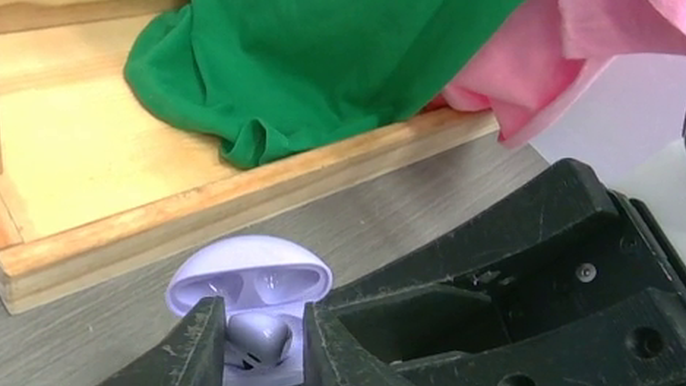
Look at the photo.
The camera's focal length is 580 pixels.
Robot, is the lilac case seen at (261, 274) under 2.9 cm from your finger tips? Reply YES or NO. YES
